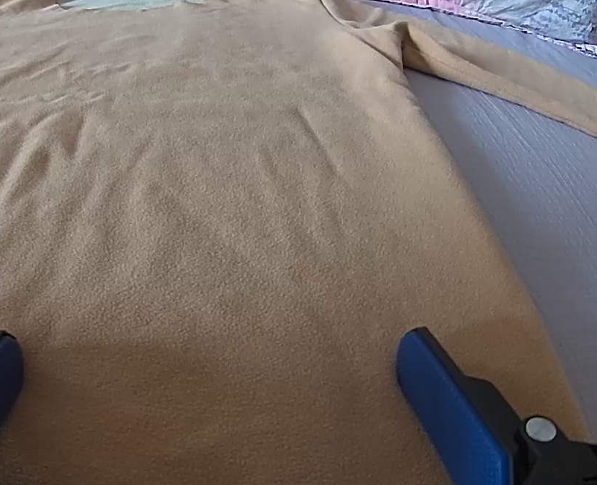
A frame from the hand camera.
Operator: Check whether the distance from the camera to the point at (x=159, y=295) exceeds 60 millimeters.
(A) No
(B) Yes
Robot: (B) Yes
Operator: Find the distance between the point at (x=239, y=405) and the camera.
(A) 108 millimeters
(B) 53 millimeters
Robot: (A) 108 millimeters
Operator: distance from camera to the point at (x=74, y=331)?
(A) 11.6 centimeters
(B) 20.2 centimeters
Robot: (A) 11.6 centimeters
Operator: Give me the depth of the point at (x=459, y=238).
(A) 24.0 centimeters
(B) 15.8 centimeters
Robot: (B) 15.8 centimeters
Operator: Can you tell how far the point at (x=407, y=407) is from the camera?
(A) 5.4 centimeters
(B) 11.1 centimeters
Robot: (B) 11.1 centimeters
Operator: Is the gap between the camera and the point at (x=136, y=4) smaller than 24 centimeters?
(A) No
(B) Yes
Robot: (A) No
